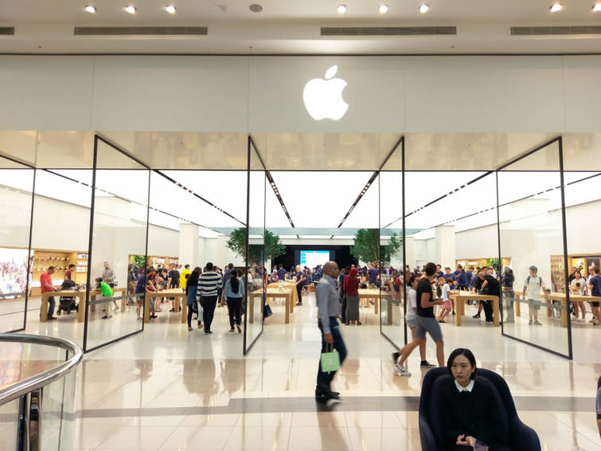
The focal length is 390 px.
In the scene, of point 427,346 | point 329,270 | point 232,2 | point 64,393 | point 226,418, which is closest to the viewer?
point 64,393

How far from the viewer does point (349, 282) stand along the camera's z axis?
10398mm

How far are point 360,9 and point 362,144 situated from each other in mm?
2182

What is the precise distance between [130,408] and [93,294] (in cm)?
328

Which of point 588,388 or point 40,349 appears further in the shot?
point 40,349

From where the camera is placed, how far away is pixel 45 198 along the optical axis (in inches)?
609

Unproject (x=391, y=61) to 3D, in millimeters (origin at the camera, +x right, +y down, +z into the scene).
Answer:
(1542, -2779, 6645)

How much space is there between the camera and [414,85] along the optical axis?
6.60m

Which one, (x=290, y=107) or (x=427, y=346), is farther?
(x=427, y=346)

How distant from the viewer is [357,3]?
18.9 feet

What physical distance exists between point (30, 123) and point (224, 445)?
6.14m

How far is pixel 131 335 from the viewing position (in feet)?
27.9

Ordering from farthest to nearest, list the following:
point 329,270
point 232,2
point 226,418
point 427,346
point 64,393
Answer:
point 427,346 > point 232,2 > point 329,270 > point 226,418 > point 64,393

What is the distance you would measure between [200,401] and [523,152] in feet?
23.4

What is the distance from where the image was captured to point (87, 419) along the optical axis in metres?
3.96

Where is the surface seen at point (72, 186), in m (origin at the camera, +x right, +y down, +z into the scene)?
(-8.46, -1.46, 14.54)

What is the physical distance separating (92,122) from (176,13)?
2.27 m

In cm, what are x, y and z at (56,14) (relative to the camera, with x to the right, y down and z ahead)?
(-378, -325, 604)

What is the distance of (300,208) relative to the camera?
1831 cm

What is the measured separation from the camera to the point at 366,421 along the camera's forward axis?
3.96 metres

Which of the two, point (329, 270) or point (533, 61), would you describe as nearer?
point (329, 270)

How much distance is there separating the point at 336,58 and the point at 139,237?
574 centimetres

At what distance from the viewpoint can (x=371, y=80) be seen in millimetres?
6609
